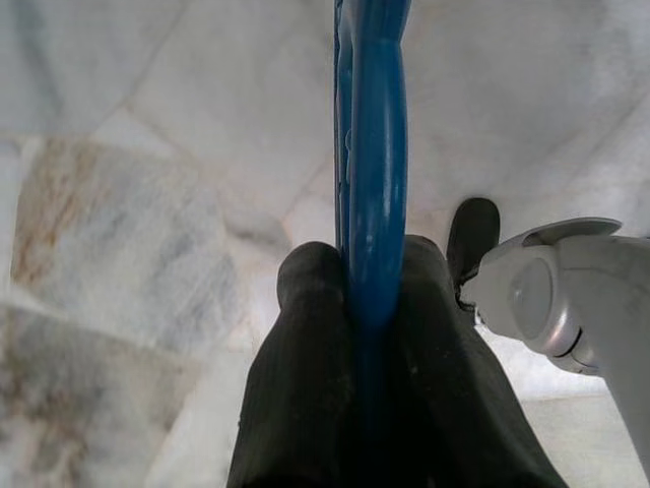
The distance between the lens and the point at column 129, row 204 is 659 mm.
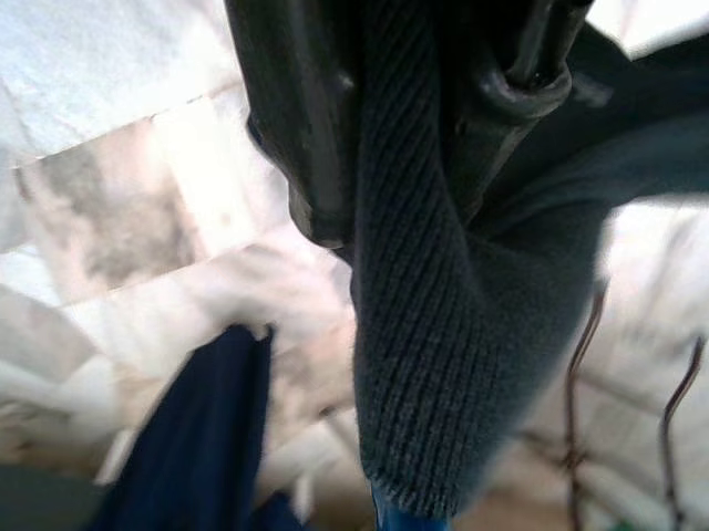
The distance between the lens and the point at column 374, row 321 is 61 mm.
